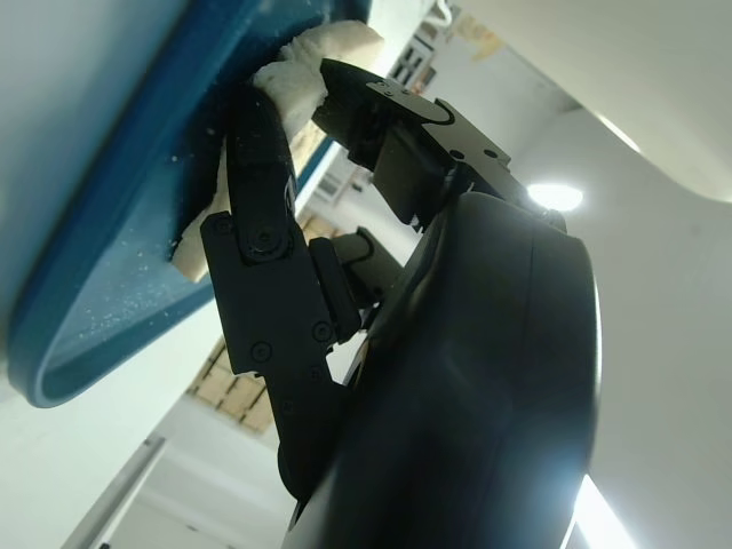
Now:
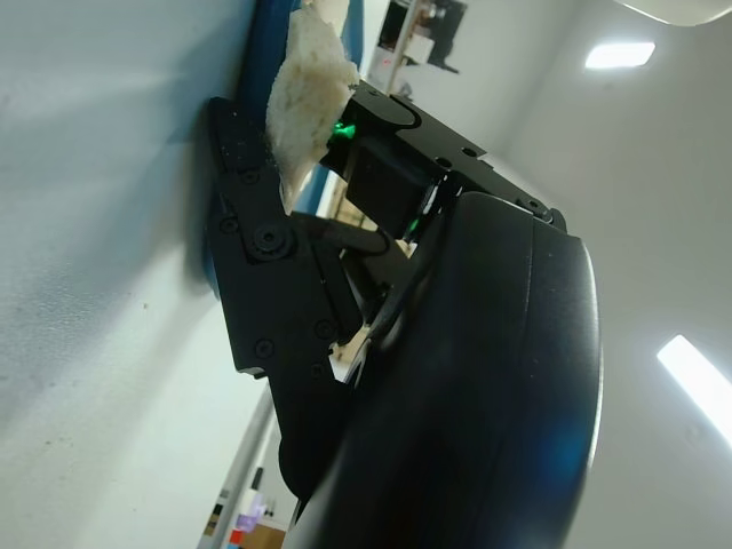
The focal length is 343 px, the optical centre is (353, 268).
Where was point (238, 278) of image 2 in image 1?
on the gripper
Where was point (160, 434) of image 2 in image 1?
out of view
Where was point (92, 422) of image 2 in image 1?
out of view
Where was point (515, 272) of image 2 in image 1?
on the gripper
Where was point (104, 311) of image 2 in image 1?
out of view
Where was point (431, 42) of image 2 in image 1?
hidden
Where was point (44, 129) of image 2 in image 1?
out of view
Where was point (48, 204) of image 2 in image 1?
out of view
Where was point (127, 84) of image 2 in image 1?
out of view
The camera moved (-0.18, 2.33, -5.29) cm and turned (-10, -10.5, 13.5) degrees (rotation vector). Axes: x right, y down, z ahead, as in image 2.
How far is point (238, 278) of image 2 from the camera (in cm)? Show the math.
In image 1: it moves with the camera, so can't triangulate
Estimated depth ≈ 7.9 cm
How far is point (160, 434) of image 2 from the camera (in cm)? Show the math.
In image 1: out of view, so can't triangulate
Estimated depth ≈ 16.5 cm
